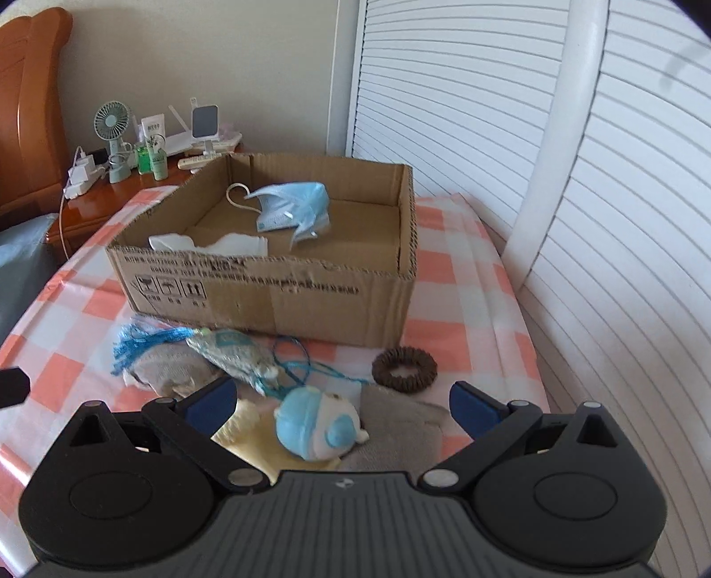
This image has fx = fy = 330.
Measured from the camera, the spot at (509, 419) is 3 in away.
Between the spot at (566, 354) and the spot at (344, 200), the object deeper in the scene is the spot at (344, 200).
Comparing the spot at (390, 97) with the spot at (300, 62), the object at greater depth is the spot at (300, 62).
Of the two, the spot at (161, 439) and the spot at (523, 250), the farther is the spot at (523, 250).
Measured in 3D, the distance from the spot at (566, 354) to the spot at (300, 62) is 39 in.
